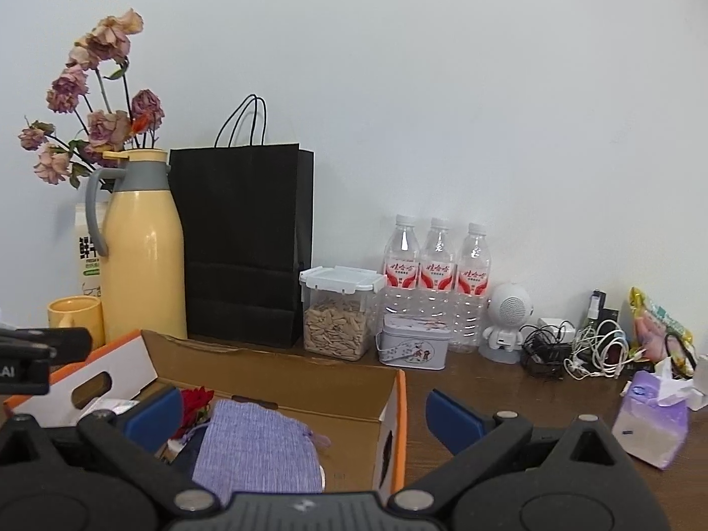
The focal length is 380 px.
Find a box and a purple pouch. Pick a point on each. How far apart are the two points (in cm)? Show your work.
Box: pixel (340, 298), depth ≈ 56.1 cm
Purple pouch: pixel (253, 448), depth ≈ 29.2 cm
Difference across the image ≈ 15.7 cm
Depth difference = 56.1 - 29.2 = 26.9 cm
Total distance = √(difference across the image² + depth difference²) = √(15.7² + 26.9²) = 31.1 cm
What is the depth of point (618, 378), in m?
0.494
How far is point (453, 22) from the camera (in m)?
0.515
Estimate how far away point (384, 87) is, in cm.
58.4
